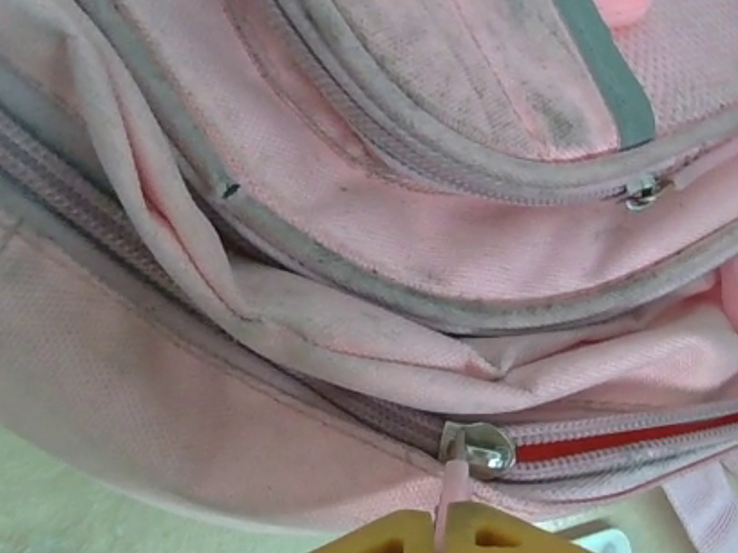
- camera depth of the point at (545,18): 0.130 m
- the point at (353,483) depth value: 0.130 m
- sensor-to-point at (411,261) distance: 0.128 m
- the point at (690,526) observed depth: 0.227 m
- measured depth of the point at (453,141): 0.119 m
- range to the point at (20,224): 0.124 m
